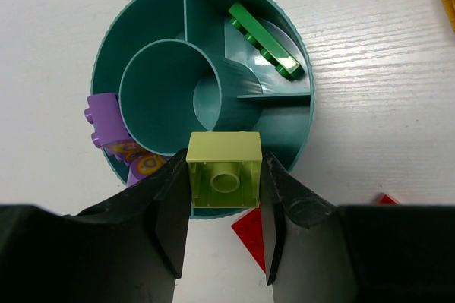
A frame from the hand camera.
If the items were numbered upward starting from the bottom of the picture, which of the lime green lego near (223, 160) or the red lego near (247, 226) gets the larger number? the lime green lego
Does the red lego near (247, 226) fail to be farther from the camera than the lime green lego near (223, 160)? no
